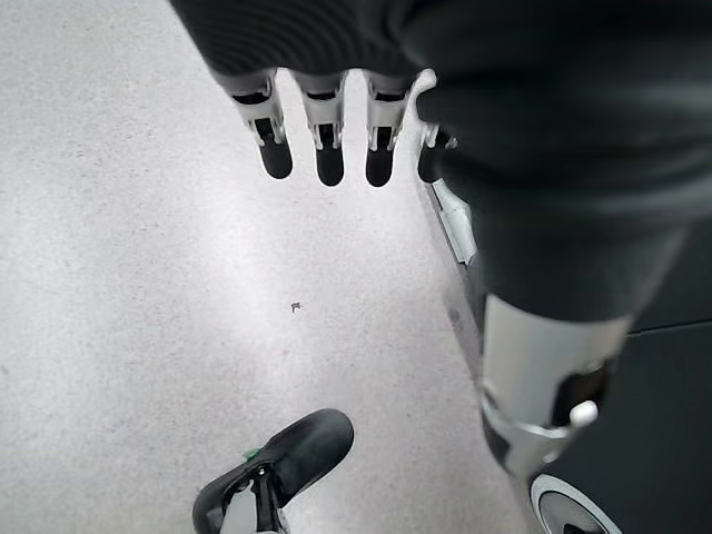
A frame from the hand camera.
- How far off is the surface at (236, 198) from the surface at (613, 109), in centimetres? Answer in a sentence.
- The straight-line distance between the surface at (613, 109) and the surface at (236, 198) is 56.3 centimetres.
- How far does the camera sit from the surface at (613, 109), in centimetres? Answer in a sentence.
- The surface at (613, 109) sits 4.6 centimetres from the camera.
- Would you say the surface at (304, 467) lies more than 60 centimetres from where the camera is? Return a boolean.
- False
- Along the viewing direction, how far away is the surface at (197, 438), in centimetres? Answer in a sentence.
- The surface at (197, 438) appears at a camera distance of 43.8 centimetres.
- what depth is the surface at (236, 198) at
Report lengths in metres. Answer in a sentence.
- From where the picture was taken, the surface at (236, 198) is about 0.545 metres away.
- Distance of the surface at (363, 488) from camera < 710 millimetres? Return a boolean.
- True
